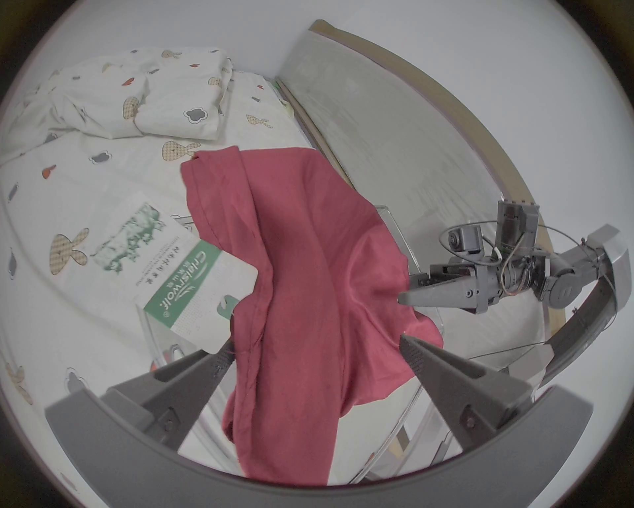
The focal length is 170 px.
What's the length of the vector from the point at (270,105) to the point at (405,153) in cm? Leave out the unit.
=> 51.3
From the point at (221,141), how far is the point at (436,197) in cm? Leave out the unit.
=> 49.0
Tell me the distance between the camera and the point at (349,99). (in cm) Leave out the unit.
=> 40.4
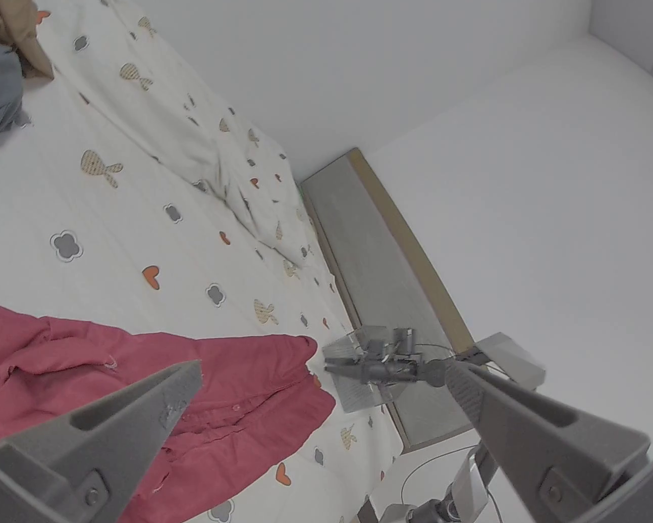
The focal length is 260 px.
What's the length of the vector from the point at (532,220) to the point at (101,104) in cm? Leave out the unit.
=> 163.1
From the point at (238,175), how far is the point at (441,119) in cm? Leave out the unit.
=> 136.4
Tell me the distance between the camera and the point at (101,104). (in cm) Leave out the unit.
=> 37.5
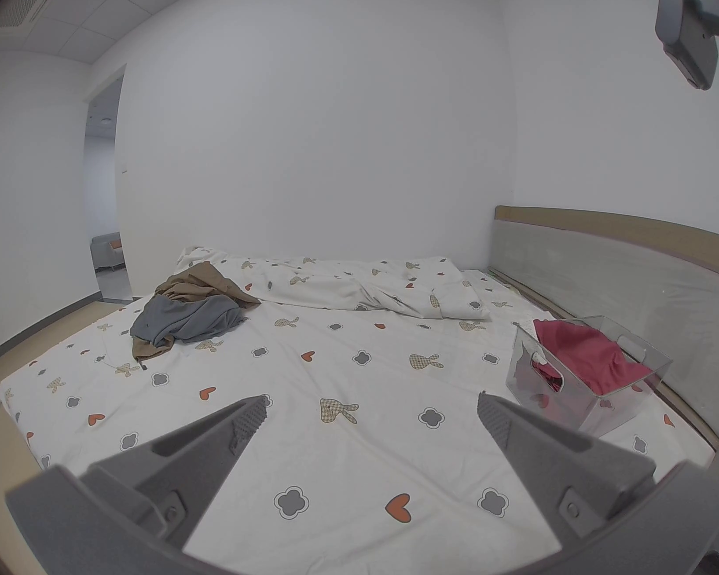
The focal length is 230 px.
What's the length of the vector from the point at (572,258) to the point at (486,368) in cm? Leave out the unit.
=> 59.0
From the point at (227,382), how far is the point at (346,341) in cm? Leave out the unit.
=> 32.9
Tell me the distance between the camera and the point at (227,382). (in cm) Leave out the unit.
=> 46.8
